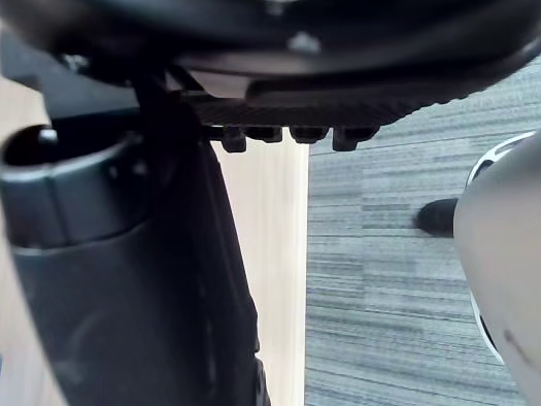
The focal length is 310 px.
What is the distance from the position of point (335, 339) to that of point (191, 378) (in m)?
0.617

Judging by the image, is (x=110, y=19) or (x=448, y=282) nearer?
(x=110, y=19)

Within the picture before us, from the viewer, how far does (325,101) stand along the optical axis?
0.065 m

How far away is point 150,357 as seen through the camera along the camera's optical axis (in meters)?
0.055

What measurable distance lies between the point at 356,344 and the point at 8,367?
1.725 feet

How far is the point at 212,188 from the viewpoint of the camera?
6.4 centimetres

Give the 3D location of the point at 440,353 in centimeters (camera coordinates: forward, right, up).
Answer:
(53.4, 28.6, -25.5)

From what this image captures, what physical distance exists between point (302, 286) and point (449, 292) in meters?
0.261

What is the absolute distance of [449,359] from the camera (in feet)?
1.732

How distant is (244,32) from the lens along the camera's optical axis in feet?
0.145

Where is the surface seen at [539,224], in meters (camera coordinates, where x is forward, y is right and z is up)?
(0.089, 0.075, -0.006)

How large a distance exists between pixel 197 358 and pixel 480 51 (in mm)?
73

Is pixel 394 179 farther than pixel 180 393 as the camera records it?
Yes

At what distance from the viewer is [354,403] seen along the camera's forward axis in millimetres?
578

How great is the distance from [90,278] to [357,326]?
62.5 centimetres

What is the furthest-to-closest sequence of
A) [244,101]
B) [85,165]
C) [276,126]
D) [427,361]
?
1. [427,361]
2. [276,126]
3. [244,101]
4. [85,165]

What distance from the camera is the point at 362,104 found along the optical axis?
67 mm

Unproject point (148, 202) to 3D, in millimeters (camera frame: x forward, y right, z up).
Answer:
(47, -19, 0)

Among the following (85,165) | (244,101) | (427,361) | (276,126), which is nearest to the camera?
(85,165)

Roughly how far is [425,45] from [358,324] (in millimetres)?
624

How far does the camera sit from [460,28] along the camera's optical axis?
0.046m

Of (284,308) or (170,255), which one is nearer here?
(170,255)

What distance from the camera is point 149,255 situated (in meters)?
0.049
